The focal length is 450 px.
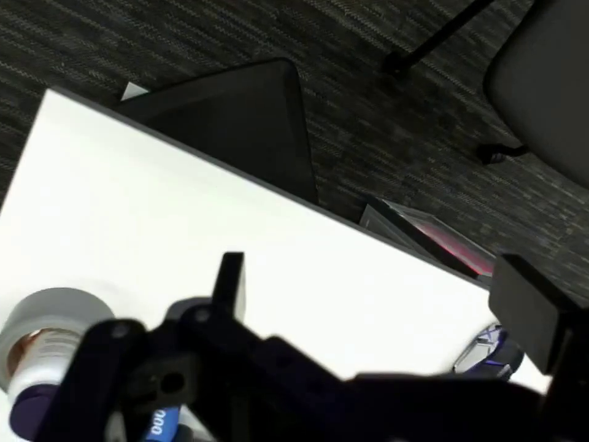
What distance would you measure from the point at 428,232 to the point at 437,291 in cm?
60.6

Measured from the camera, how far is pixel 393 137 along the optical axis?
133.3cm

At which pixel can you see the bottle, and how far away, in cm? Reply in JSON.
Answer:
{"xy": [48, 360], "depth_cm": 37.2}

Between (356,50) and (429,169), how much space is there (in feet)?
1.423

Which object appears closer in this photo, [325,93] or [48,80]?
[48,80]

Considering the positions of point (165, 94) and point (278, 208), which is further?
point (165, 94)

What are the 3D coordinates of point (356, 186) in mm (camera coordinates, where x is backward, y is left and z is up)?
(-1357, -185, 103)

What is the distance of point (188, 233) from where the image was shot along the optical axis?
1.455 ft

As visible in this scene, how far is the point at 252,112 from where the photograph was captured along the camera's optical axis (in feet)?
3.815

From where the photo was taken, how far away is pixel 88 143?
1.287ft

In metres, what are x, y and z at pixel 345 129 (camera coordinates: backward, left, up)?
(-1.285, -0.144, 0.260)

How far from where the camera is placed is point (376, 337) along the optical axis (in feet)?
1.805

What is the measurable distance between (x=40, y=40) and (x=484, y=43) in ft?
3.814

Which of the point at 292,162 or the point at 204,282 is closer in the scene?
the point at 204,282

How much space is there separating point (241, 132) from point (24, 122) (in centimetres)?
52.0

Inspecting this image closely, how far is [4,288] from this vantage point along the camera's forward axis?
414mm

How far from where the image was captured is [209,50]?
1117mm

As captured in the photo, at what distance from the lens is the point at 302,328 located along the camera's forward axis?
1.695 feet
